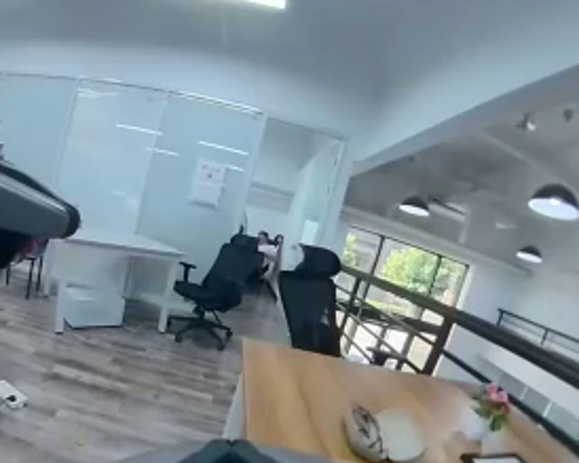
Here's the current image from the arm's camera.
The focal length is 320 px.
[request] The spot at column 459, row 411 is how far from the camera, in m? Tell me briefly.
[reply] Roughly 0.82m.
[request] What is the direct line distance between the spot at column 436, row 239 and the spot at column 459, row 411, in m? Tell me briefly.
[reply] It's about 6.46m.
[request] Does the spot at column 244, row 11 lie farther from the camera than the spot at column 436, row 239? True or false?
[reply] False
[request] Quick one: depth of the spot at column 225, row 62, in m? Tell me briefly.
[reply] I'd estimate 3.36m.
